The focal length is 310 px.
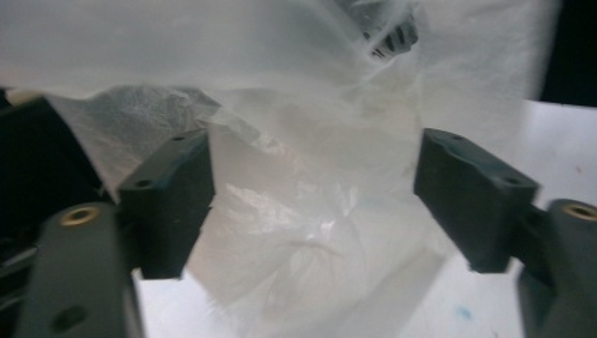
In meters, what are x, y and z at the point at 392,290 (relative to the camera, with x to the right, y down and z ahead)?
(0.075, 0.097, 0.243)

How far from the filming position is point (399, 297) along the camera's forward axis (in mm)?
237

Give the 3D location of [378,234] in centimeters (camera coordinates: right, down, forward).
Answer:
(7.2, 5.9, 27.4)

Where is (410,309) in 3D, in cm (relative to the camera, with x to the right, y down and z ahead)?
(8.5, 10.5, 22.8)

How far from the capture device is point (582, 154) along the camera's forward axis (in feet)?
1.029

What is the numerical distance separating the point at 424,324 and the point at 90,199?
169.2 cm

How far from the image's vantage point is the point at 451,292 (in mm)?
232

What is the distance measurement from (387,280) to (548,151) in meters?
0.240

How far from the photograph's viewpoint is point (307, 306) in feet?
0.808

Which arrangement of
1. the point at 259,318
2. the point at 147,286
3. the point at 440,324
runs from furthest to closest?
1. the point at 147,286
2. the point at 259,318
3. the point at 440,324

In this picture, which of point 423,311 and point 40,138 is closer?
point 423,311

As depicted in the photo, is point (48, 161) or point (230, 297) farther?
point (48, 161)

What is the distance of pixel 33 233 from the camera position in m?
1.527

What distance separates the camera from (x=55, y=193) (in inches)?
56.56

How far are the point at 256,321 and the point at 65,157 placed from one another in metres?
1.498

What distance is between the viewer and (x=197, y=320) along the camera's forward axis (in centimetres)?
25.9

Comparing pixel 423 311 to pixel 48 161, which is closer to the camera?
pixel 423 311

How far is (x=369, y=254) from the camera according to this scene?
26.6cm

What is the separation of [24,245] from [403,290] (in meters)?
1.921

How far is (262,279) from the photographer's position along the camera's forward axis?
0.868ft

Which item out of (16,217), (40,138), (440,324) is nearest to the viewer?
(440,324)

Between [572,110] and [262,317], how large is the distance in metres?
0.435

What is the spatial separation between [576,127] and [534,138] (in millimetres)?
49
